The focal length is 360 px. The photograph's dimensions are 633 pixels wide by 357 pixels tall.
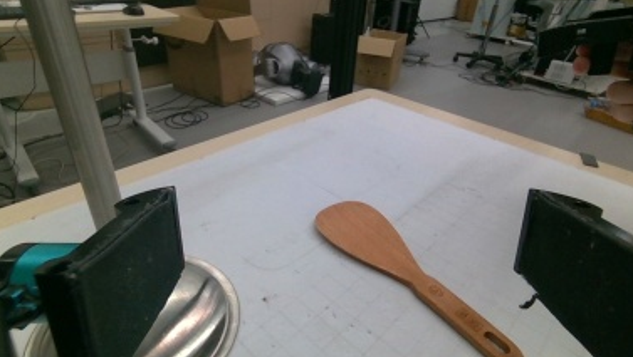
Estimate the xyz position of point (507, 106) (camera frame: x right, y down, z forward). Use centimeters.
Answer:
(136.4, -51.5, 260.8)

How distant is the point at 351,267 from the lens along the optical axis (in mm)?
341

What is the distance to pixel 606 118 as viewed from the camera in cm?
238.0

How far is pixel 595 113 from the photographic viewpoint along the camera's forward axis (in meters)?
2.447

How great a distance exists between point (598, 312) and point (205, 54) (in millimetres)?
2290

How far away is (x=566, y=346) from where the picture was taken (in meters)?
0.286

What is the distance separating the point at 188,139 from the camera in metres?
1.806

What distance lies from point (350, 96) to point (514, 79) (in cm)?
298.8

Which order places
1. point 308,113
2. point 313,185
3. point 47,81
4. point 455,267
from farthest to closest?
point 308,113 > point 313,185 > point 455,267 > point 47,81

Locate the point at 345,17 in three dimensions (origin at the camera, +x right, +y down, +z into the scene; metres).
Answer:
(0.116, -0.656, 1.487)

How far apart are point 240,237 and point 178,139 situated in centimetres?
157.0

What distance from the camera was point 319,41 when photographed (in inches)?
119.31

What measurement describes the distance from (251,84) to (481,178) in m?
2.017

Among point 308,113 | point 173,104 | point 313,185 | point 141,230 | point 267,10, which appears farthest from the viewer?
point 267,10

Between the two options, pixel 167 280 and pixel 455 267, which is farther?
pixel 455 267

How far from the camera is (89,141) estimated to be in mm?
189

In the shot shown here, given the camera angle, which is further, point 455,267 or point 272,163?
point 272,163

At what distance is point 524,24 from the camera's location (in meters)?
3.741

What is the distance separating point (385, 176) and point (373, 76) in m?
2.341

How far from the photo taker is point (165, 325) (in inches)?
10.46

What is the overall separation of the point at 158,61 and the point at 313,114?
2.105 m

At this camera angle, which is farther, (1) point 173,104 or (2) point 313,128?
(1) point 173,104

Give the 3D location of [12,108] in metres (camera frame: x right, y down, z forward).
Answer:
(-1.510, -0.350, 1.770)
